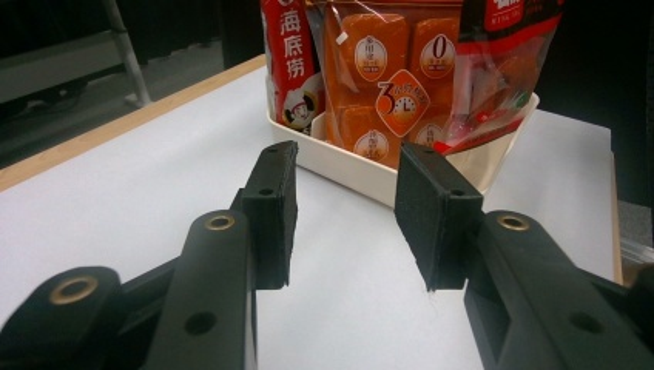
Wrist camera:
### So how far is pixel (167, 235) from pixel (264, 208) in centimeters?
24.3 centimetres

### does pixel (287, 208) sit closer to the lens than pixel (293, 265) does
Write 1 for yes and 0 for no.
1

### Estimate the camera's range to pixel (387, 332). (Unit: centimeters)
22.7 centimetres

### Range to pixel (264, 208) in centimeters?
8.0 centimetres

